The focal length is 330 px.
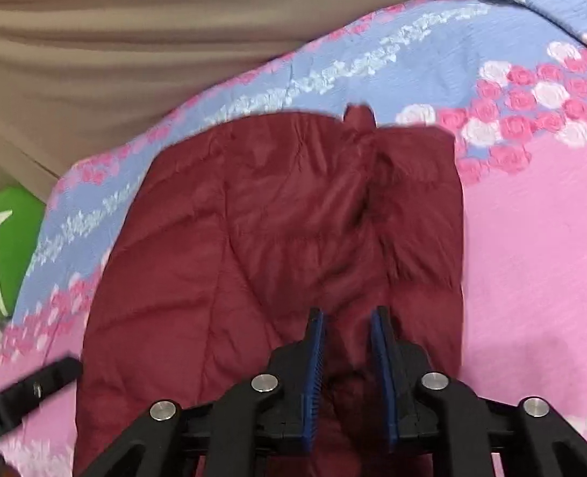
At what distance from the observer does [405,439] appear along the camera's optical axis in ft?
0.197

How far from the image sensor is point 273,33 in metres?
0.490

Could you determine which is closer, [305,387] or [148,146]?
[305,387]

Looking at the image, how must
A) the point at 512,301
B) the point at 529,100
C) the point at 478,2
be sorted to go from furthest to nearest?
the point at 478,2
the point at 529,100
the point at 512,301

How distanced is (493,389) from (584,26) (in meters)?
0.403

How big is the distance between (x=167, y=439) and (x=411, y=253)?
121 millimetres

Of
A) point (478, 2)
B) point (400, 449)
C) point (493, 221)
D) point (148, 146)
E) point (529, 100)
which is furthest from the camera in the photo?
point (148, 146)

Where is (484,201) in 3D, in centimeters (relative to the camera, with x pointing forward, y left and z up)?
(21.2, -13.6, 2.7)

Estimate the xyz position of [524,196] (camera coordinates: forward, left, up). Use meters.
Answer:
(0.195, -0.162, 0.030)

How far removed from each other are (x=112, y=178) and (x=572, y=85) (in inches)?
30.19

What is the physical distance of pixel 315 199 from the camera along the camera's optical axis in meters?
0.170

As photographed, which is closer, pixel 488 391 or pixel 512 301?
pixel 488 391

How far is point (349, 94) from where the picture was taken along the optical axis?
1.223ft

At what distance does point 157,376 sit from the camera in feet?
0.473

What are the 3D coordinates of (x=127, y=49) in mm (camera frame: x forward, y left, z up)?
(469, 307, 326)

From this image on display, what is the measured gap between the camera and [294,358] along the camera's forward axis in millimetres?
91

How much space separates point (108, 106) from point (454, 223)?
2.194 ft

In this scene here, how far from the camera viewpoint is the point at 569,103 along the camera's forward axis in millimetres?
209

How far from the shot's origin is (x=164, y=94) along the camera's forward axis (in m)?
0.565

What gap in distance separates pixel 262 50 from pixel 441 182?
1.587 feet

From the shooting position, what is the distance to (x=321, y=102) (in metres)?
0.388

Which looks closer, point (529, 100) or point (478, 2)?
point (529, 100)

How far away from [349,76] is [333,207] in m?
0.306
